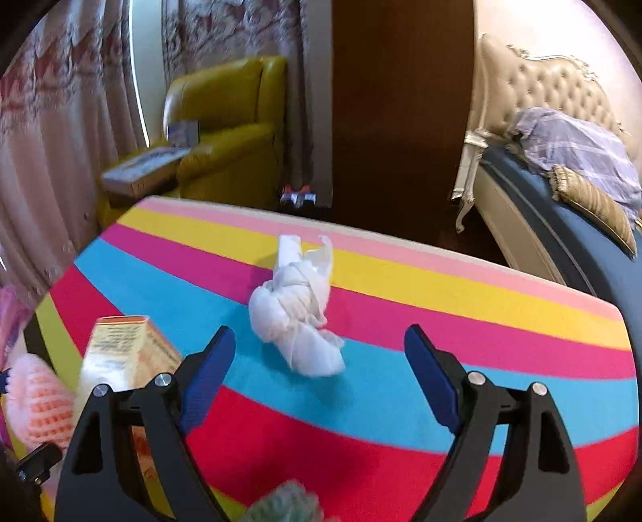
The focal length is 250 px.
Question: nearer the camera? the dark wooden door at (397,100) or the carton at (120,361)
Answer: carton

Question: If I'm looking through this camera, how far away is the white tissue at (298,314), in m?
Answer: 0.133

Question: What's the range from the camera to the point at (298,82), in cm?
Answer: 114.5

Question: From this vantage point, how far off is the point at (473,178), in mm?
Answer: 1167

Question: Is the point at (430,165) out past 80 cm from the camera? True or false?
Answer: False.

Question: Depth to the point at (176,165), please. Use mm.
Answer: 894

